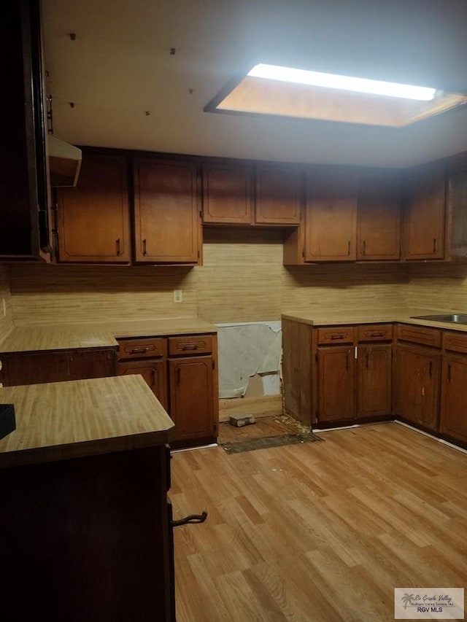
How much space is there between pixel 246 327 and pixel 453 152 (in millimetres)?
2160

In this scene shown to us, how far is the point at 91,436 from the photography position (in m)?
1.05

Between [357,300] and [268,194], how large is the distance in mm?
1427

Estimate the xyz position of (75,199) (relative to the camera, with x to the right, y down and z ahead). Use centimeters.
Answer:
(-111, -79, 300)

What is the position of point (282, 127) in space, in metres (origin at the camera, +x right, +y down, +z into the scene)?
(0.30, -1.12, 2.61)

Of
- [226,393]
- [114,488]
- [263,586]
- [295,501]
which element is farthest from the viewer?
[226,393]

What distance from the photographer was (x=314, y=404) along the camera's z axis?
11.5ft

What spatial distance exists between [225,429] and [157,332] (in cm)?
112

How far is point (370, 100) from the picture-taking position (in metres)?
2.59

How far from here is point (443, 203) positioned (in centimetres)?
351

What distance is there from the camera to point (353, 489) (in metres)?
2.56

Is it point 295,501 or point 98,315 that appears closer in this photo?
point 295,501

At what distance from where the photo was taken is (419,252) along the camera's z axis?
376 centimetres

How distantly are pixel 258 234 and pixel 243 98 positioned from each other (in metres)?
1.53

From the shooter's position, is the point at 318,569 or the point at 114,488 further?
the point at 318,569

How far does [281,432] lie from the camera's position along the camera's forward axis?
3.51 meters

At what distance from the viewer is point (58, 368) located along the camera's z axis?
2414 mm

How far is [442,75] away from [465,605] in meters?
2.26

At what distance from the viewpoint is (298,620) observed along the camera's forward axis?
161 centimetres

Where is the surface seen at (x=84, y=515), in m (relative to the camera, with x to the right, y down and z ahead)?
(-0.37, 0.51, 1.06)

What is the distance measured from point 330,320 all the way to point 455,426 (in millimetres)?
1181

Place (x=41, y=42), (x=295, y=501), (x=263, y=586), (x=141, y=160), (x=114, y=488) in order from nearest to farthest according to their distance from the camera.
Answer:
(x=114, y=488) → (x=41, y=42) → (x=263, y=586) → (x=295, y=501) → (x=141, y=160)

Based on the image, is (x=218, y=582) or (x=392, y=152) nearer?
(x=218, y=582)
